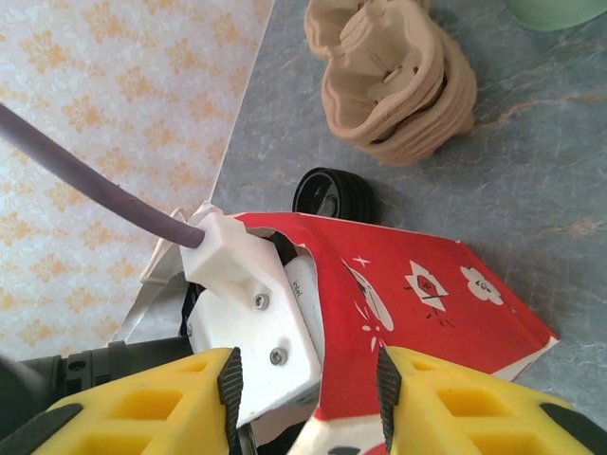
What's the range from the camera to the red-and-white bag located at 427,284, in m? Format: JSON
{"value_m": 0.216}
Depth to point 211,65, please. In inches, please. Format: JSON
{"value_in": 26.6}
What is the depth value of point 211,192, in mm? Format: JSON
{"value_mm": 788}
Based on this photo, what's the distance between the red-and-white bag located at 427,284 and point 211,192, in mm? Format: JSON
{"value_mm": 643}
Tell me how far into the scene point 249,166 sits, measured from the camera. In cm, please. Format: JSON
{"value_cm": 61.3}
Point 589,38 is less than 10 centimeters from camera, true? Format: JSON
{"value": false}
